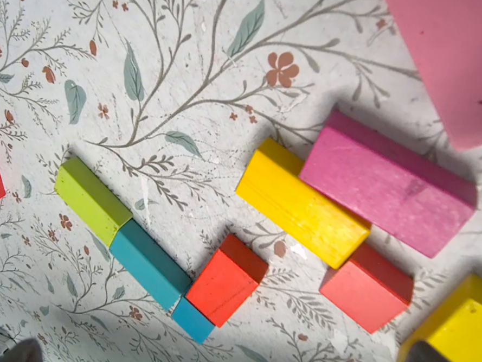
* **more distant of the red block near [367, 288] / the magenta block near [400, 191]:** red block
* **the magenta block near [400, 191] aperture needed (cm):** 3.1
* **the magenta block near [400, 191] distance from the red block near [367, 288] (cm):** 5.1
